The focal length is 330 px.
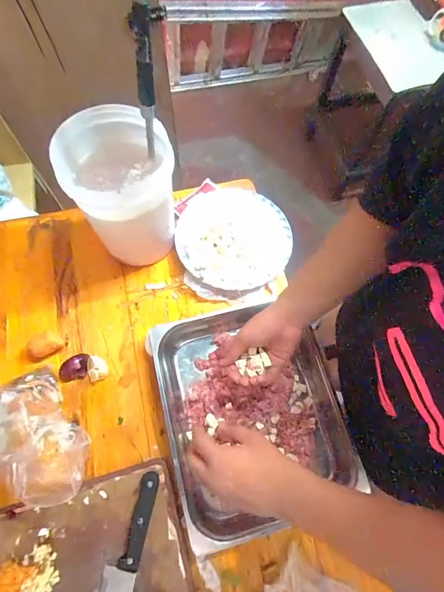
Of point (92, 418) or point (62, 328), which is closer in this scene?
point (92, 418)

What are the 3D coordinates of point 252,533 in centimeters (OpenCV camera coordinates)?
(4.1, 31.9, 44.1)

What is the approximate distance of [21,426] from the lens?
47.6 centimetres

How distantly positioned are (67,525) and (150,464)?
0.133 m

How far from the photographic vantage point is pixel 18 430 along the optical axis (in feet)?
1.557

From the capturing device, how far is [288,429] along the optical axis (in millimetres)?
505

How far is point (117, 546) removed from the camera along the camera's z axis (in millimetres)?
451

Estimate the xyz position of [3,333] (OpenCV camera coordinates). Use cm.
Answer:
(-38.7, 6.7, 57.9)

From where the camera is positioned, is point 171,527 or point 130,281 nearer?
point 171,527

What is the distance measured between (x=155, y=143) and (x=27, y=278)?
36.0 cm

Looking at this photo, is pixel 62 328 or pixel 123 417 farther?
pixel 62 328

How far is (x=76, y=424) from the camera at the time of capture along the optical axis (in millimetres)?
520

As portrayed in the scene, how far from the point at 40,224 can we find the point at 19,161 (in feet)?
1.338

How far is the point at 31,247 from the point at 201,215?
13.31 inches

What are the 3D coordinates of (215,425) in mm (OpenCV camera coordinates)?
(-10, 197, 499)

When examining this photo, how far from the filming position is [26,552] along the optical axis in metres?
0.440

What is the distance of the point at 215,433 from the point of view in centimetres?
49.6

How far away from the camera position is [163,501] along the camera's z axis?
1.575 feet

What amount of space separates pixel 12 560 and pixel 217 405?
1.102 feet

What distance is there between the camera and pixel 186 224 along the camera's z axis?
0.633 m

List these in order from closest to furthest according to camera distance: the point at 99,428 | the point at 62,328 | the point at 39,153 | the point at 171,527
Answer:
1. the point at 171,527
2. the point at 99,428
3. the point at 62,328
4. the point at 39,153

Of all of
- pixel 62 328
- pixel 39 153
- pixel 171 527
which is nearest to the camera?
pixel 171 527

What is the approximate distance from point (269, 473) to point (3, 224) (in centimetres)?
64.7
